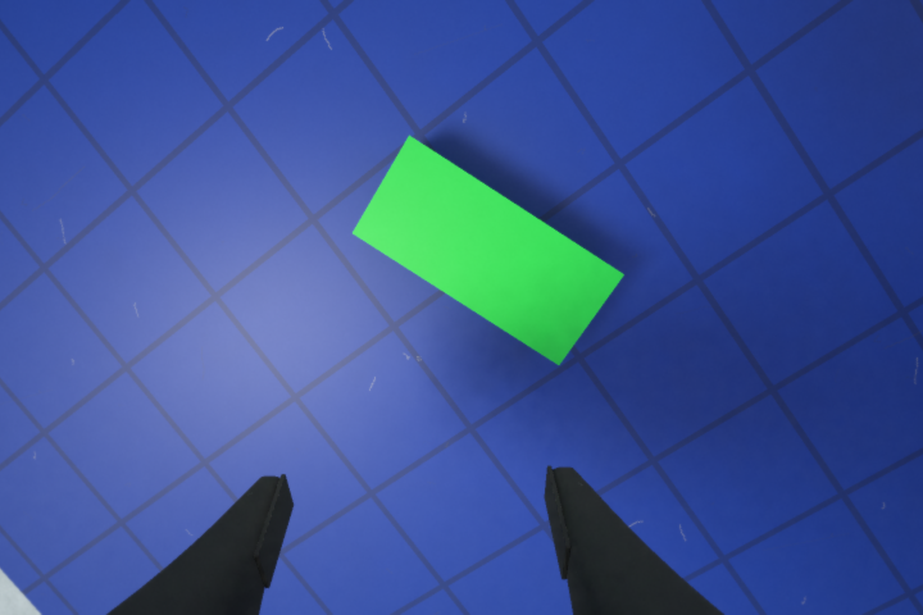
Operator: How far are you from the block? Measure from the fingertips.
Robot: About 8.2 cm
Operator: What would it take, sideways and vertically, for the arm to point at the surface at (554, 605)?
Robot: 5.6 cm right, then 12.2 cm down
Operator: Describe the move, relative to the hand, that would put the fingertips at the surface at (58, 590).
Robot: 18.0 cm left, then 13.7 cm down, then 5.5 cm forward
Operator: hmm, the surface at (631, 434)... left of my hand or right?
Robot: Right
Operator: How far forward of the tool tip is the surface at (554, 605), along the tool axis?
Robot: About 3.7 cm
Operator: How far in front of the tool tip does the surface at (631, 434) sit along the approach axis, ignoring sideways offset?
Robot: About 6.2 cm
